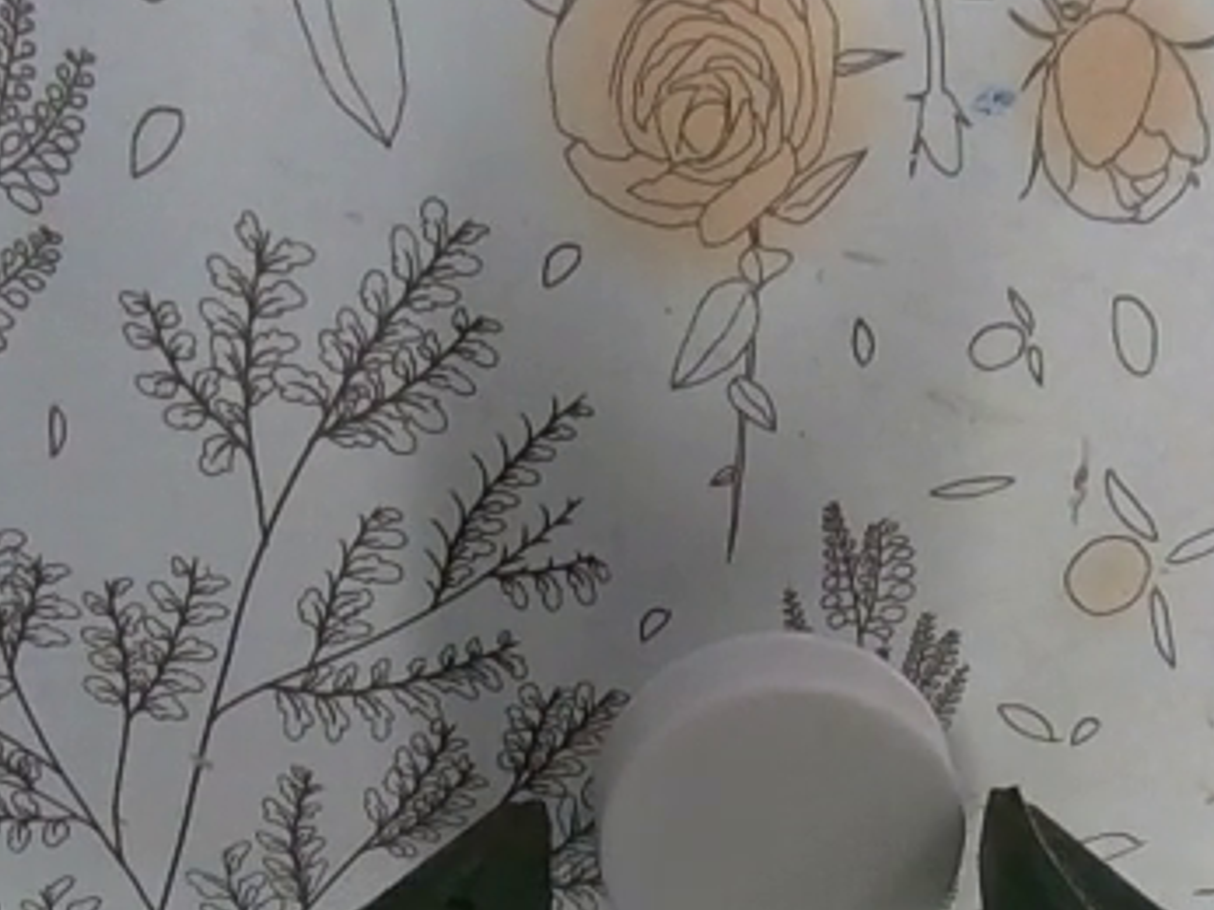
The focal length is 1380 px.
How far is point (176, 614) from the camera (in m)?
0.138
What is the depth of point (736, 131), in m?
0.125
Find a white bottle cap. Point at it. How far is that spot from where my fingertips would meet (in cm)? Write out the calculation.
Where the fingertips would meet: at (765, 829), depth: about 14.9 cm
White bottle cap: at (781, 796), depth: about 14.0 cm
Ahead = object depth - fingertip depth = 14.0 - 14.9 = -0.9 cm
Right of the fingertips: about 0.2 cm
Down from the fingertips: about -0.5 cm
Straight-line distance = sqrt(ahead^2 + right^2 + down^2) = sqrt((-0.9)^2 + 0.2^2 + (-0.5)^2) = 1.0 cm
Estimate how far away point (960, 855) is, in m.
0.145
